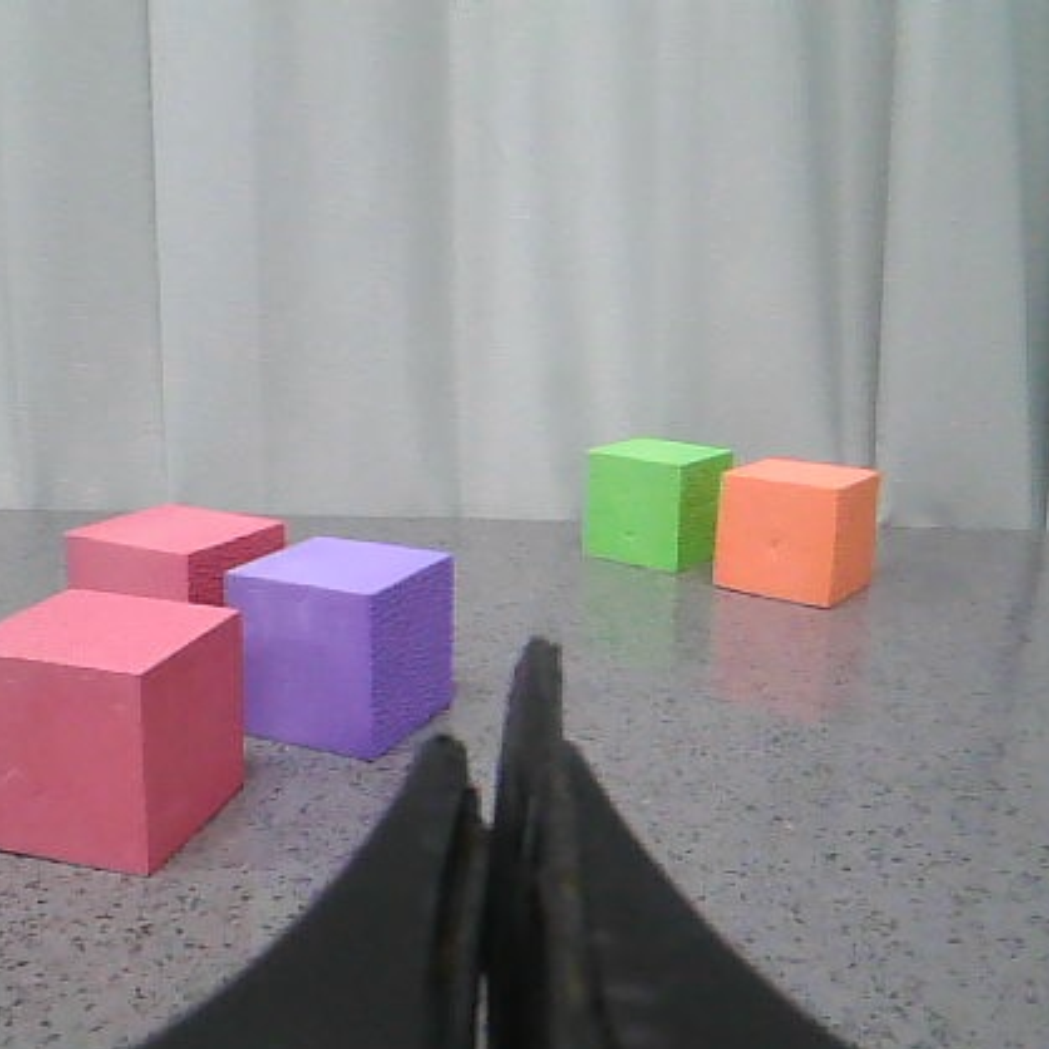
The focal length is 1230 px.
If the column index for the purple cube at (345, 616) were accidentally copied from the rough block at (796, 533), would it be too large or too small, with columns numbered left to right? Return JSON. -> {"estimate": "too large"}
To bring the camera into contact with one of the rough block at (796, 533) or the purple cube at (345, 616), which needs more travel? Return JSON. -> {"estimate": "the rough block"}
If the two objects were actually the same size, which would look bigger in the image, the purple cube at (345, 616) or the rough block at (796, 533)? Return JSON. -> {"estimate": "the purple cube"}
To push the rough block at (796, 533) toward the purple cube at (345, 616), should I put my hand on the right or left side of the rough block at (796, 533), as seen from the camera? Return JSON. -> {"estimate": "right"}
